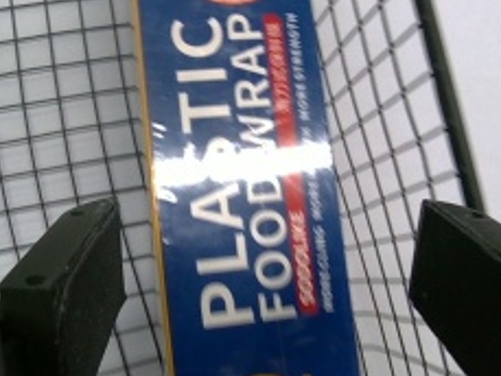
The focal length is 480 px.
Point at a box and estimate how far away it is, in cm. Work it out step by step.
Position in the image: (261, 337)
Endpoints: (157, 233), (337, 216)
Span in the image = √((337 − 157)² + (233 − 216)²) = 181 px
Real span ≈ 5.0 cm
Depth = focal length × real span / span in the image = 480 × 5.0 / 181 = 13.3 cm
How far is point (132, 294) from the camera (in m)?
0.184
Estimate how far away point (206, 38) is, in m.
0.133
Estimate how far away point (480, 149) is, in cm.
20.4
